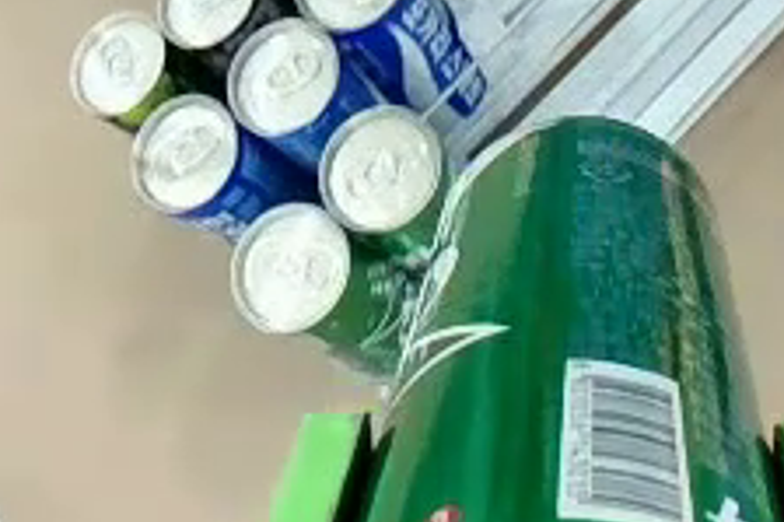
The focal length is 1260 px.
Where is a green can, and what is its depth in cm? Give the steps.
Pixel: (306, 278)
Edges: (305, 333), (346, 236)
Size in pixels = sqrt((346 - 305)^2 + (333 - 236)^2) = 105 px
True size: about 4.2 cm
Distance from the camera = focal length * true size / size in pixels = 1260 * 4.2 / 105 = 50.4 cm
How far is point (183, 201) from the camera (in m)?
0.52
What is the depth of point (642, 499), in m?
0.11
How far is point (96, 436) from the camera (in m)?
0.65
